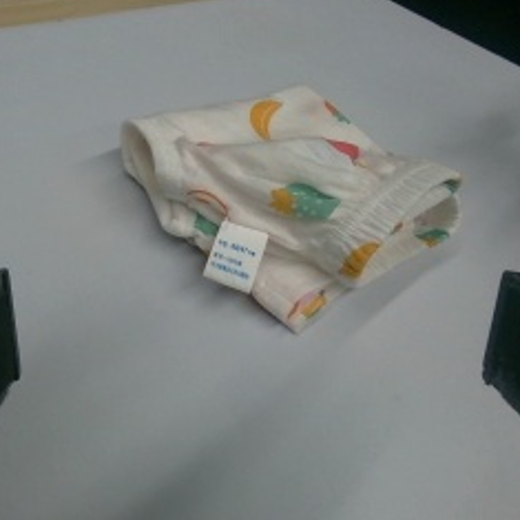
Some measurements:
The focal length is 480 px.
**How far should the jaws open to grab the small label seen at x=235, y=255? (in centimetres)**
roughly 2.0 centimetres

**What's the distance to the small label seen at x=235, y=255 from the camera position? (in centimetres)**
Around 20.7 centimetres.

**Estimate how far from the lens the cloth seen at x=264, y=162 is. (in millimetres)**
Looks like 213 millimetres.

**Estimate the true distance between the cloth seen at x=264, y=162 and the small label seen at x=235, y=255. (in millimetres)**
Just about 44 millimetres.

